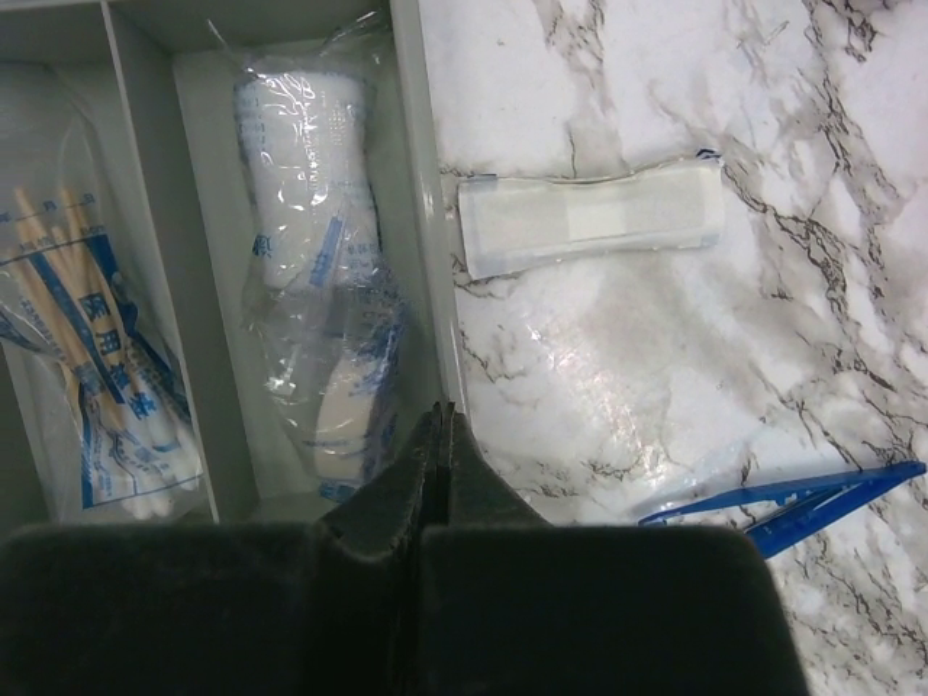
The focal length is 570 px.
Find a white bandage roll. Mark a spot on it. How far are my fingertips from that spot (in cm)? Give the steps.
Where the fingertips would meet: pixel (444, 426), depth ≈ 14.9 cm
White bandage roll: pixel (300, 119), depth ≈ 13.8 cm
Forward = object depth - fingertip depth = 13.8 - 14.9 = -1.1 cm
Right of the fingertips ≈ -3.5 cm
Down from the fingertips ≈ -7.6 cm
Distance = √(forward² + right² + down²) = √((-1.1)² + (-3.5)² + (-7.6)²) = 8.4 cm
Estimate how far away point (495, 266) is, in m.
0.173
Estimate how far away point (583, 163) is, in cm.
18.0
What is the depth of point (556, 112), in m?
0.177
